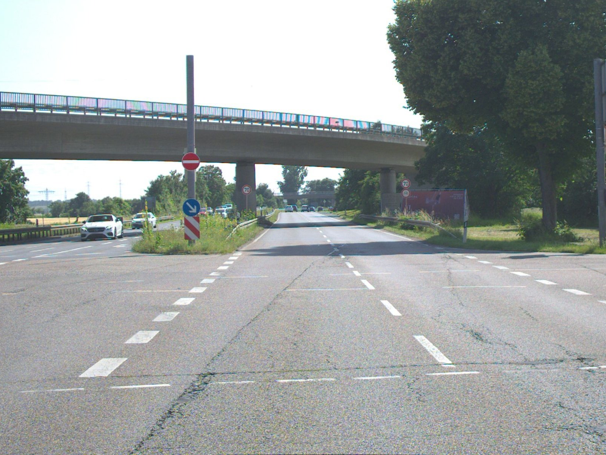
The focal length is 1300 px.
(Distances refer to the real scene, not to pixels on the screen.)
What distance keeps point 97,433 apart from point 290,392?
2.26 m

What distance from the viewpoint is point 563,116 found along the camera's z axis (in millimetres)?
49730

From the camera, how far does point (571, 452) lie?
8.08 metres

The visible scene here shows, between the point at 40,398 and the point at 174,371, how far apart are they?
1721 mm

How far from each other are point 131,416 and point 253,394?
1466 mm

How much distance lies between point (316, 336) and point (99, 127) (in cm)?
6277

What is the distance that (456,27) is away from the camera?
51889 millimetres

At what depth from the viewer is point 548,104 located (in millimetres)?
49425

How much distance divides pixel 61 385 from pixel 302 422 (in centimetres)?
280

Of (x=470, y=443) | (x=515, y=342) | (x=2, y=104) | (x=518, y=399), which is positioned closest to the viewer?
(x=470, y=443)

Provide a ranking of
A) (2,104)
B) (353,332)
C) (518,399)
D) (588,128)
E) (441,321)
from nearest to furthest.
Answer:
(518,399), (353,332), (441,321), (588,128), (2,104)

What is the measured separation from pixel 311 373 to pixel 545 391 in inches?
88.6

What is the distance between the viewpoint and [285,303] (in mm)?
20617

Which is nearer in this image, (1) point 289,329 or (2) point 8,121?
(1) point 289,329

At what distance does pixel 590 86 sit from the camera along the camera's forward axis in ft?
170

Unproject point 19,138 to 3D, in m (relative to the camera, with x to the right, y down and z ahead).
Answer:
(-15.93, -4.98, 73.24)

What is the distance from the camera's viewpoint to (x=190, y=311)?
19.1 metres

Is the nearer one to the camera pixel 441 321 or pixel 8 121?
pixel 441 321

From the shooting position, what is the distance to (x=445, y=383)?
11169mm

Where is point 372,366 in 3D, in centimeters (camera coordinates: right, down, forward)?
(66, 131, 1234)

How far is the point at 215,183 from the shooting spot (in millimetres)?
42573

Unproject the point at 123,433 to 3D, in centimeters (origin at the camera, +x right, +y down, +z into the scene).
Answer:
(-121, 137, 873)

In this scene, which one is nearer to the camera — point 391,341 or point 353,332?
point 391,341
